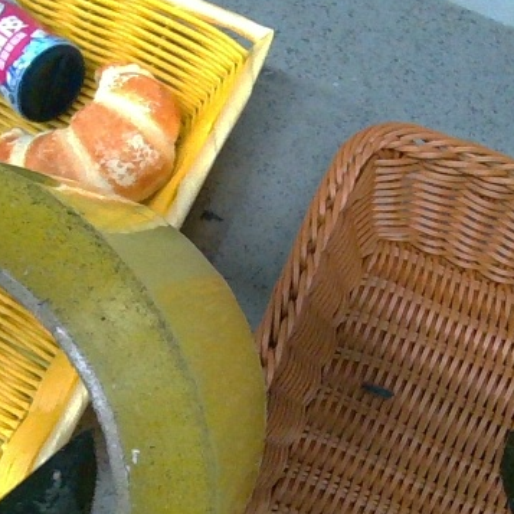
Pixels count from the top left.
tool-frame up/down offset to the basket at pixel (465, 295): down: 7.5 centimetres
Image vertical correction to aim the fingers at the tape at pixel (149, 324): up
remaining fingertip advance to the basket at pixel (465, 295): 19.7 centimetres
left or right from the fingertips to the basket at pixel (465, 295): right
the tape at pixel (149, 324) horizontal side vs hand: left
